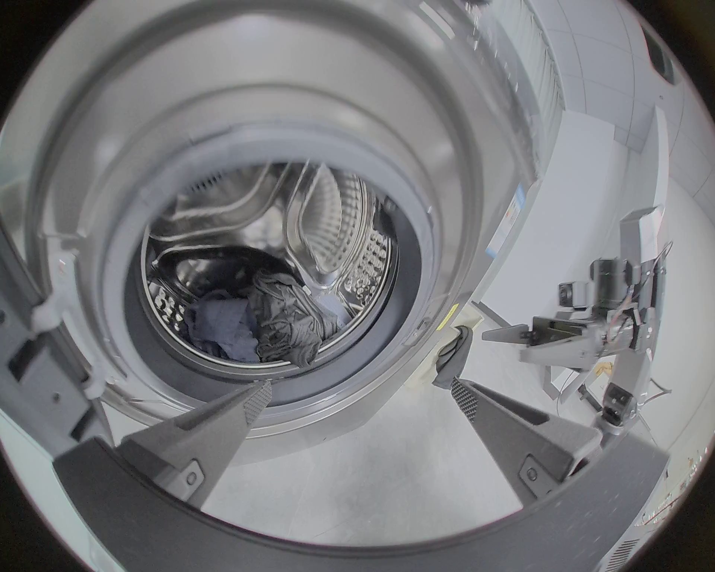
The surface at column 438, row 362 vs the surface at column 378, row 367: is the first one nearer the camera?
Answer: No
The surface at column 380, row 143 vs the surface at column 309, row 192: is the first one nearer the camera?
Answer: Yes
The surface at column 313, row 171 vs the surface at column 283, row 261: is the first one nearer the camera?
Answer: Yes
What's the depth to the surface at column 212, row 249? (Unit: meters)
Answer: 0.331 meters
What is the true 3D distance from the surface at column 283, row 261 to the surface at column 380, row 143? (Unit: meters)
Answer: 0.364 meters
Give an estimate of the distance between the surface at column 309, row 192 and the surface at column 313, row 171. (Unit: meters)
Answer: 0.045 meters
